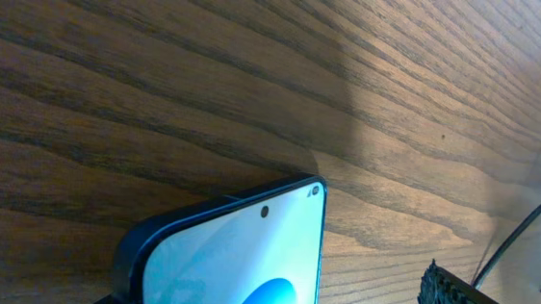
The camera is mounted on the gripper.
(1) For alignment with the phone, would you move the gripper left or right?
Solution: left
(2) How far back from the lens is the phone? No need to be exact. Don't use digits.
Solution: eight centimetres
